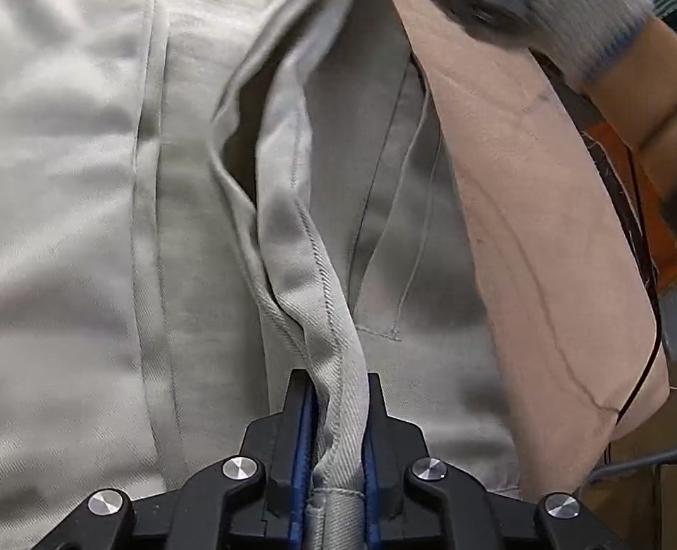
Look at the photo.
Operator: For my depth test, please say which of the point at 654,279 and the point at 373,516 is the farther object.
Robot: The point at 654,279
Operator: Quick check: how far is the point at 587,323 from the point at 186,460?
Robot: ~11.9 inches
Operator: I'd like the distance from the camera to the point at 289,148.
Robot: ~5.3 inches
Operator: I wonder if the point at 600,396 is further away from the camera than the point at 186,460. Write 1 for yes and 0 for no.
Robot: 1
